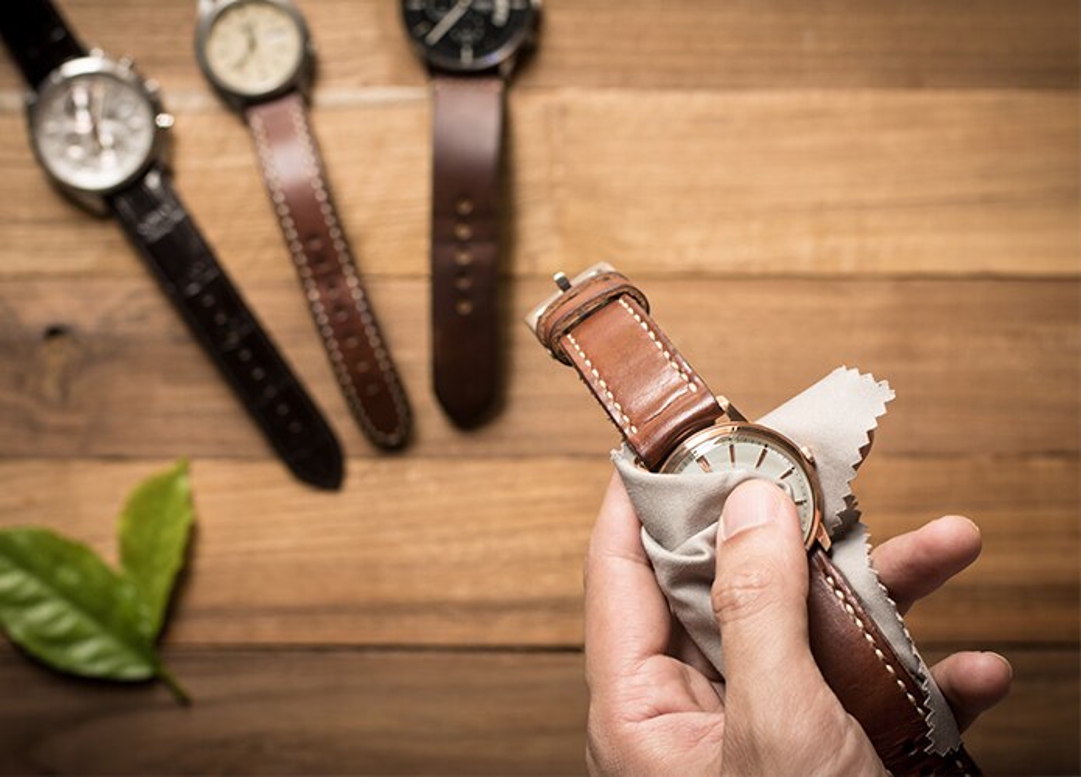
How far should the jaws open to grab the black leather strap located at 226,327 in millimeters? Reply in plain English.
For the black leather strap located at 226,327, the width is 20 mm.
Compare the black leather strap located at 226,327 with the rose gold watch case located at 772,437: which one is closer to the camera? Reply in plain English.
In this photo, of the black leather strap located at 226,327 and the rose gold watch case located at 772,437, the one closer to the camera is the rose gold watch case.
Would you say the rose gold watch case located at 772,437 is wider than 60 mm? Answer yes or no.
no
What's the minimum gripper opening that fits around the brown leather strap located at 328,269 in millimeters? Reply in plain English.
Side to side, the width of the brown leather strap located at 328,269 is about 19 mm.
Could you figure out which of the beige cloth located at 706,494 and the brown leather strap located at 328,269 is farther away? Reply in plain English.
Measured from the camera, the farther of the beige cloth located at 706,494 and the brown leather strap located at 328,269 is the brown leather strap.
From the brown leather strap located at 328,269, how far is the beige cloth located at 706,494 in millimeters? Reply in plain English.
The direct distance between the brown leather strap located at 328,269 and the beige cloth located at 706,494 works out to 204 mm.
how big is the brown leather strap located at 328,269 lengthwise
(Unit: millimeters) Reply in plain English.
Based on the photo, the length of the brown leather strap located at 328,269 is estimated at 126 mm.
